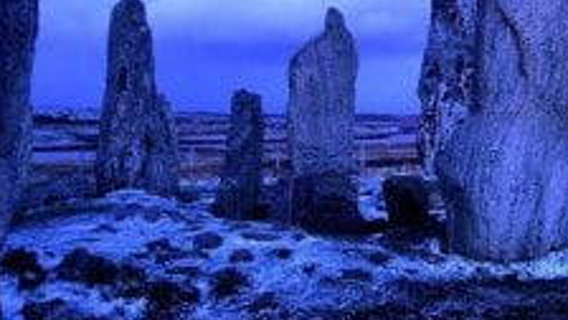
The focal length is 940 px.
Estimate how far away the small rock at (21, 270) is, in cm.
676.6
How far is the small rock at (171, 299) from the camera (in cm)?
652.5
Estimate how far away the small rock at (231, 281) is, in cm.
671.5
